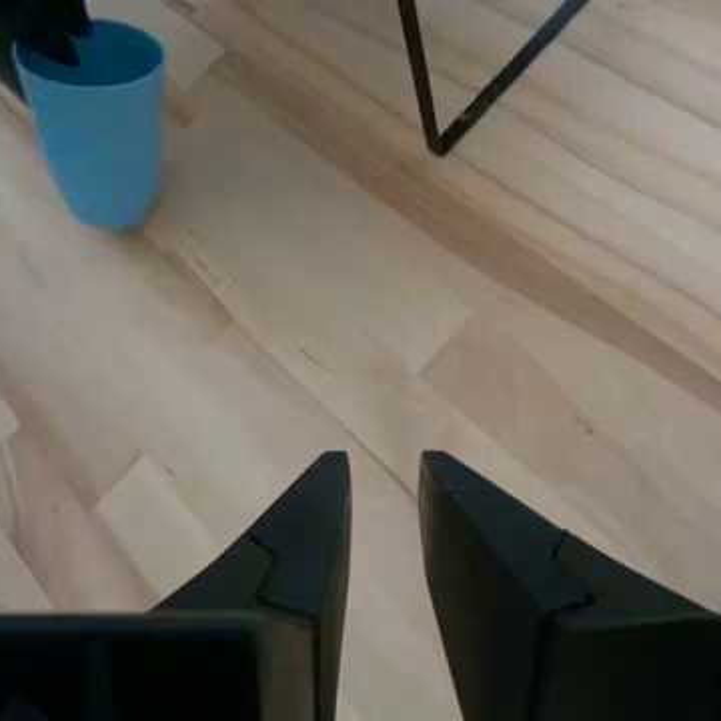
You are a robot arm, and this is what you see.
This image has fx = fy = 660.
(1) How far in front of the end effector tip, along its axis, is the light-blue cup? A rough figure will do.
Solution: 10 inches
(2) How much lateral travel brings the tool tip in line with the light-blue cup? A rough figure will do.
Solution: 5 inches left
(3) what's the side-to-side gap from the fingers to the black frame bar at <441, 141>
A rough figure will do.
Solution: 2 inches right
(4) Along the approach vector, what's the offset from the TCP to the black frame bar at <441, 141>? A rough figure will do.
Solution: 13 inches
